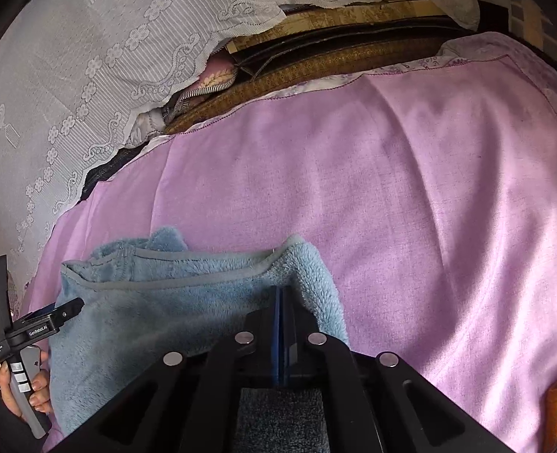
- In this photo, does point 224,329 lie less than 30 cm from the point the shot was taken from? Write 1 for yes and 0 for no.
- 1
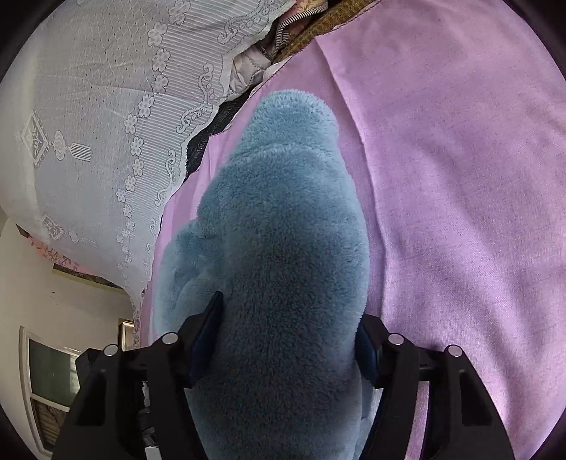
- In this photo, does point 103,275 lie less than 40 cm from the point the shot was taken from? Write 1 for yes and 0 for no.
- 0
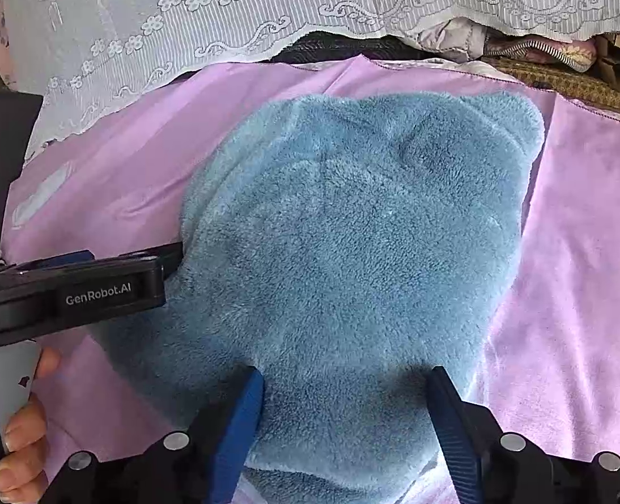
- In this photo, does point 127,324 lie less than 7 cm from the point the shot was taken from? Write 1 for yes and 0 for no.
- 0
